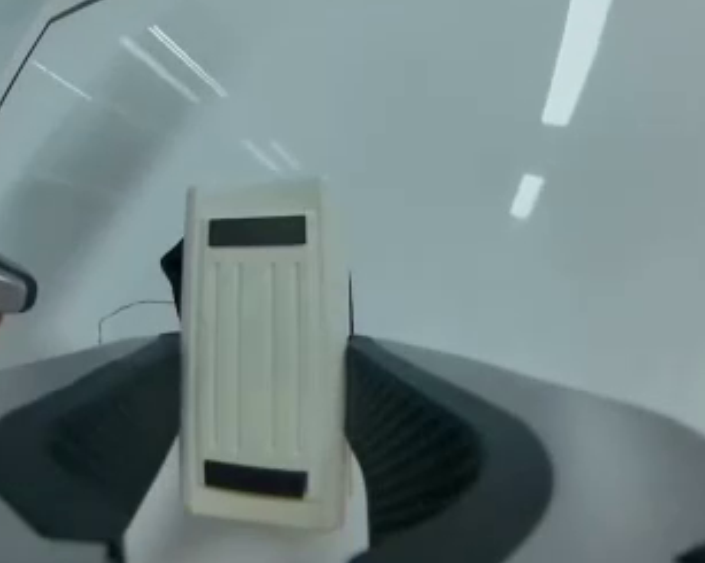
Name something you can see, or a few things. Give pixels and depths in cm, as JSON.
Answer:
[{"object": "eraser", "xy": [262, 352], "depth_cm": 10.4}]

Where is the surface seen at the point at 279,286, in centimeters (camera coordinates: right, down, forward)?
(-2.2, 0.2, 10.5)

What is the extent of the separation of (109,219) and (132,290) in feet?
0.274

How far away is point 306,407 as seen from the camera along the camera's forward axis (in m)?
0.105

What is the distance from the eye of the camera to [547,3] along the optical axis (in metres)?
0.182

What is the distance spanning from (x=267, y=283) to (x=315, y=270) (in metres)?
0.015

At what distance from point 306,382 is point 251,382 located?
0.053ft

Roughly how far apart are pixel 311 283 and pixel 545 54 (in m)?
0.206

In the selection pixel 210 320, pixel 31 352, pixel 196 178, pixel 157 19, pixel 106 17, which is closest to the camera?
pixel 210 320

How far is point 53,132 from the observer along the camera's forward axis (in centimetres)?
33.9

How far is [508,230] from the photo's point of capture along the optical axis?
7.10 inches

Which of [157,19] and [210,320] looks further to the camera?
[157,19]

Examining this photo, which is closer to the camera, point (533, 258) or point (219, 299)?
point (219, 299)

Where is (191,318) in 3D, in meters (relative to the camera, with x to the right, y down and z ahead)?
(-0.048, 0.013, 0.102)

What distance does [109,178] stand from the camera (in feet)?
0.908

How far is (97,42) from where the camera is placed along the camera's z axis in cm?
35.5

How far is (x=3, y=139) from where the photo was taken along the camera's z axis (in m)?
0.414

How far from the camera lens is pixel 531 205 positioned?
17.8cm
